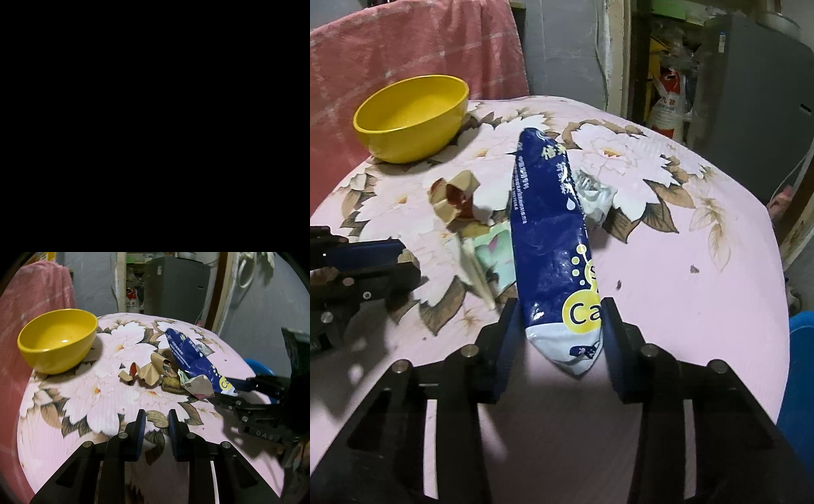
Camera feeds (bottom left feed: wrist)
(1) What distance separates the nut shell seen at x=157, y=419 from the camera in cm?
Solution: 12.6 cm.
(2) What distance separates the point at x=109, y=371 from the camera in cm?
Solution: 16.4 cm.
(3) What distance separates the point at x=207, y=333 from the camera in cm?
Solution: 27.3 cm.
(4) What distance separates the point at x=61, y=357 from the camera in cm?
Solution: 10.6 cm.
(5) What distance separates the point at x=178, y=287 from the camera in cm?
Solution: 77.0 cm.
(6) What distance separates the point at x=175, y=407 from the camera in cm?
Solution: 14.2 cm.
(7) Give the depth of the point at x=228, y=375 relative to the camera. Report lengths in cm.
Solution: 18.9 cm.
